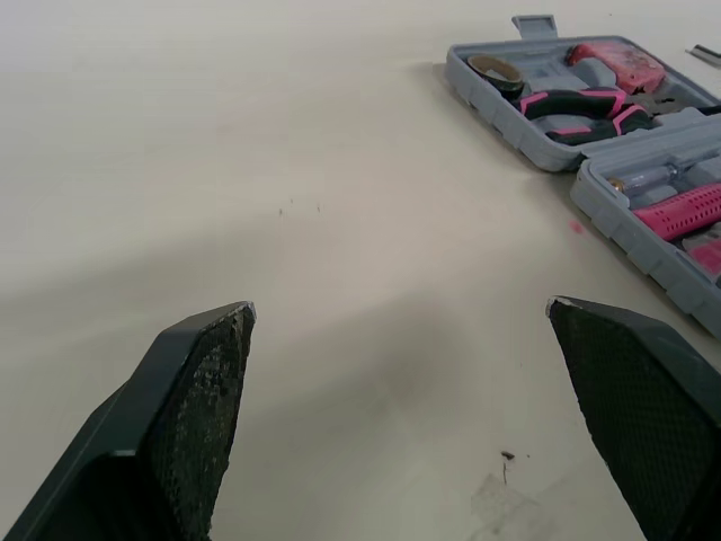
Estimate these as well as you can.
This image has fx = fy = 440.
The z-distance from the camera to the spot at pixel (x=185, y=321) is 8.0 cm.
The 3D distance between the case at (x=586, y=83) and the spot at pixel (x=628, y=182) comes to 11.5 cm.
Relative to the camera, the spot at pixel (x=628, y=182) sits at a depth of 23.7 cm.
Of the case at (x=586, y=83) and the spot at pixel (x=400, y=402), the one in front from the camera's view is the spot at pixel (x=400, y=402).
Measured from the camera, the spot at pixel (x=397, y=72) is 26.7 cm away.
